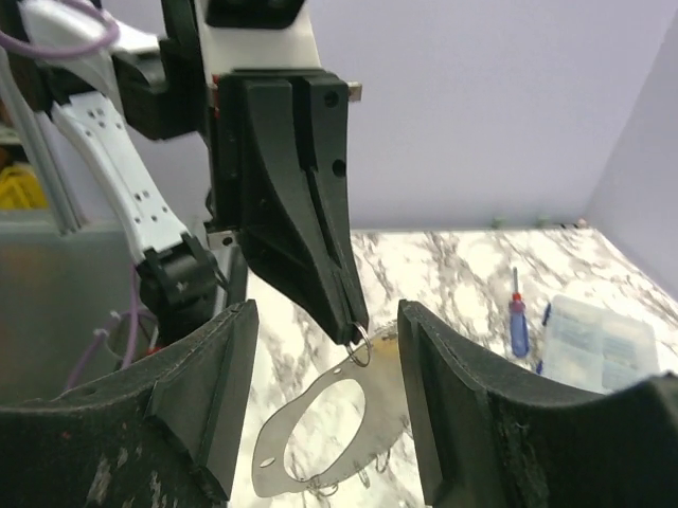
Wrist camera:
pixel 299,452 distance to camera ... 46cm
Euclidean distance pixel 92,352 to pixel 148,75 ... 41cm
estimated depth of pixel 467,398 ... 7cm
